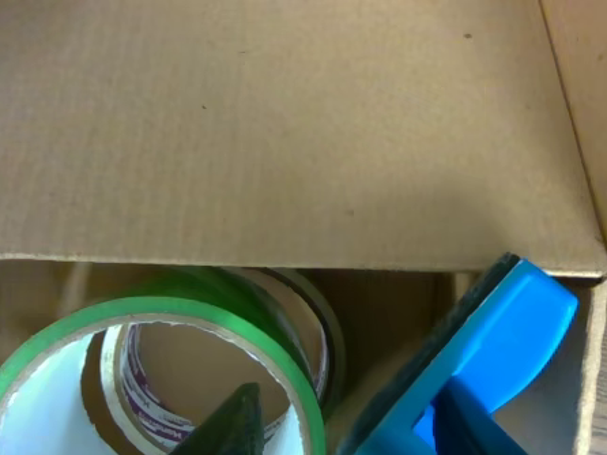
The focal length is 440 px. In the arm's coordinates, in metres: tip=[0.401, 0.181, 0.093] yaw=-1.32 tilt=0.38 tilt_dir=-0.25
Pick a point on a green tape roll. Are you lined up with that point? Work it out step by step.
Green tape roll: pixel (25, 360)
Spot straight below the gripper: (307, 301)
Error right in the image ≈ -0.075 m
Error up in the image ≈ 0.004 m
Image right, in the arm's axes = (cos(yaw), sin(yaw)) = (cos(-1.32), sin(-1.32)) = (0.248, -0.969)
Image up, in the arm's axes = (-sin(yaw), cos(yaw)) = (0.969, 0.248)
Move = error right × image right + error up × image up = -0.075 × (0.248, -0.969) + 0.004 × (0.969, 0.248) = (-0.015, 0.074) m
Goal = tip + move = (0.401, 0.181) + (-0.015, 0.074) = (0.386, 0.255) m
Length of the move = √((-0.015)² + 0.074²) = 0.076 m
Lined up (within 0.02 m)? 0.076 ≥ 0.02, so no
